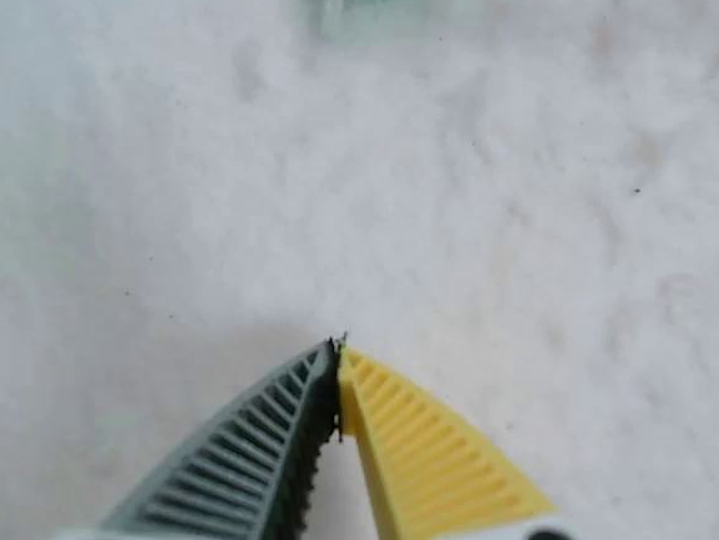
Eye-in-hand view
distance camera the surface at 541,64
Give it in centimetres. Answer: The camera is separated from the surface at 541,64 by 14.7 centimetres.
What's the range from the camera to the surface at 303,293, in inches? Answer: From the viewpoint of this photo, the surface at 303,293 is 5.8 inches away.
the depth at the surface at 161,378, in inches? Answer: The depth of the surface at 161,378 is 5.9 inches.
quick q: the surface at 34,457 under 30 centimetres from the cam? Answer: yep
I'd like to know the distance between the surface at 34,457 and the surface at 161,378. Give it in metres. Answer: As the crow flies, the surface at 34,457 to the surface at 161,378 is 0.040 metres.
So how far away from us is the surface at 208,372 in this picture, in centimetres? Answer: The surface at 208,372 appears at a camera distance of 14.8 centimetres.
